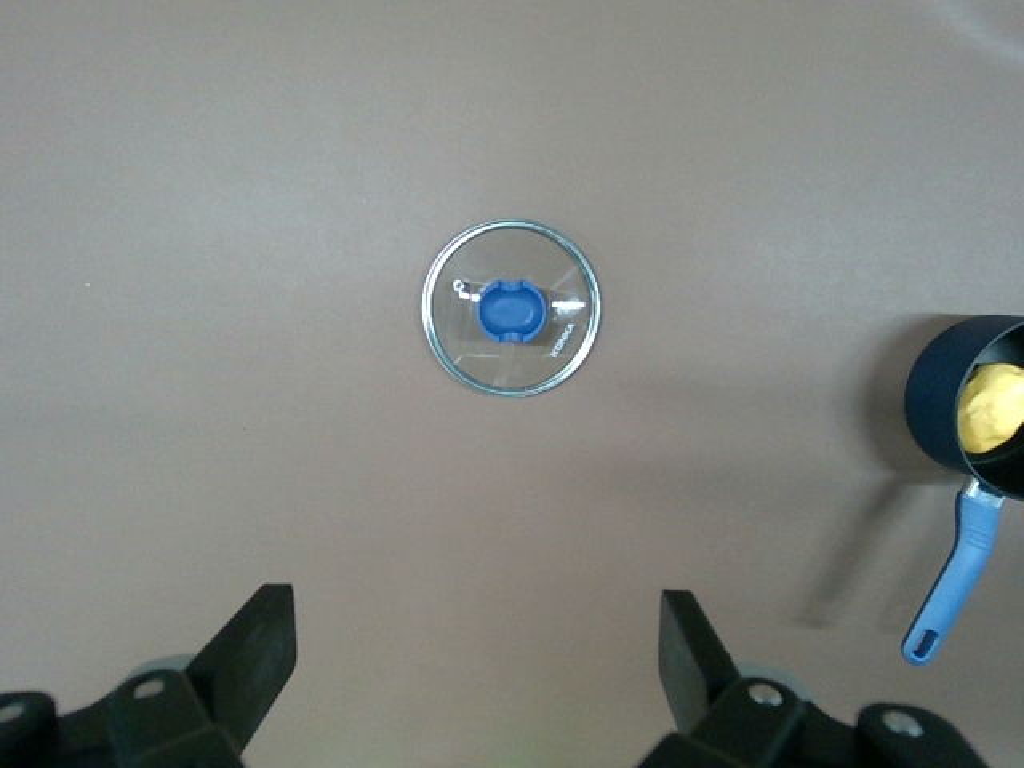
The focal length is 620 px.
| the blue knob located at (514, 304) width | 6.1 cm. |
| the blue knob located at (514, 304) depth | 54.9 cm. |
